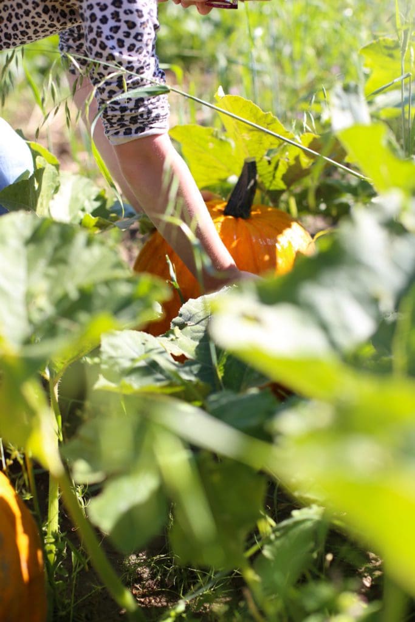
Question: Give the true size of the pumpkin stem at <243, 191> along its longest axis. [m]
Answer: 0.09 m

Question: Need the closer of the pumpkin stem at <243, 191> and the green stem at <52, 481> to the camera.
Answer: The green stem

